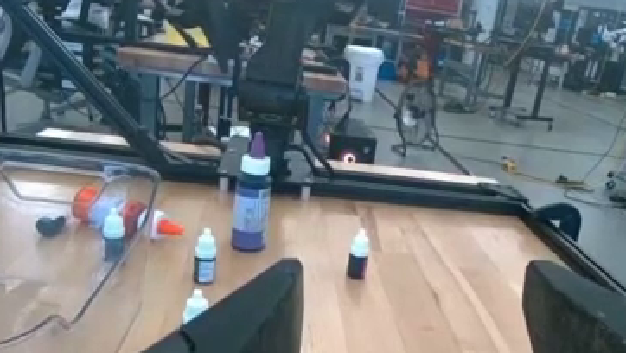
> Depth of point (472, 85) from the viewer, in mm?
Its depth is about 4718 mm.
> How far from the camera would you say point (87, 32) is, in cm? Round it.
Its depth is about 228 cm.
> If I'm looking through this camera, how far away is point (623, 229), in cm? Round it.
That's 367 cm.
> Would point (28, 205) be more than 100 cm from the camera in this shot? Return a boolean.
False
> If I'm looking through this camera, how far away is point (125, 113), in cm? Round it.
It's roughly 74 cm from the lens.
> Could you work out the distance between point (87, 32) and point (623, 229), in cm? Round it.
Straight line: 343 cm.
